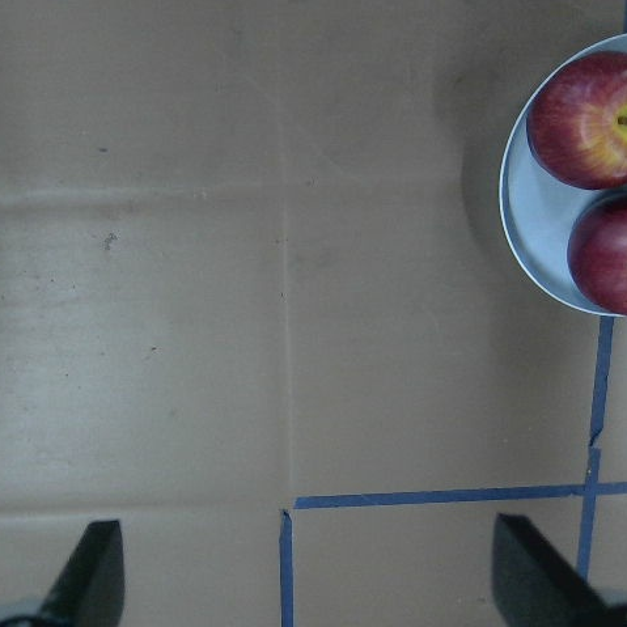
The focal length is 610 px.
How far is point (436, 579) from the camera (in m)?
0.480
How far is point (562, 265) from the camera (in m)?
0.412
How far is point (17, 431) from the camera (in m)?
0.445
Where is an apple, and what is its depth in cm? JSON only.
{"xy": [601, 119], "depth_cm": 33.3}
